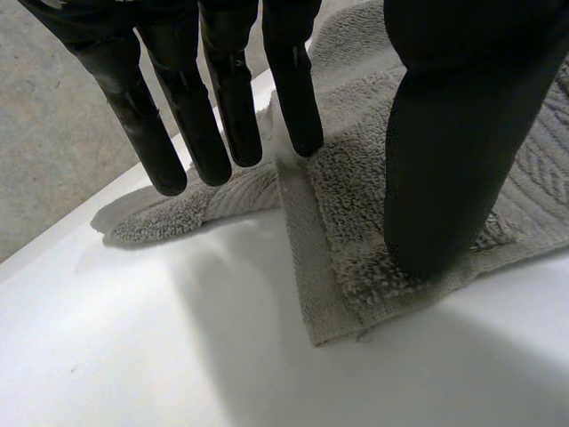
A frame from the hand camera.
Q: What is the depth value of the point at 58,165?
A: Roughly 20.6 in
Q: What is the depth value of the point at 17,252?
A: Roughly 20.2 in
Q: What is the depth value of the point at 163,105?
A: Roughly 22.5 in
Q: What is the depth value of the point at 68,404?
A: Roughly 5.9 in
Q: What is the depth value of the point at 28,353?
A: Roughly 8.2 in
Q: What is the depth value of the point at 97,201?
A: Roughly 20.1 in
